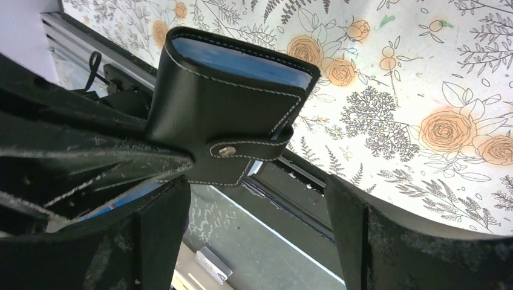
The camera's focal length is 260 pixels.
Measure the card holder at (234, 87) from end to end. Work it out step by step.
True size ≈ 7.9 cm
Endpoints: (154, 93), (292, 134)
Size in pixels = sqrt((292 - 154)^2 + (134 - 93)^2) = 144 px
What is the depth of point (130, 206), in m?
0.096
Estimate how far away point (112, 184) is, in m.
0.158
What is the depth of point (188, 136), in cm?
14.4
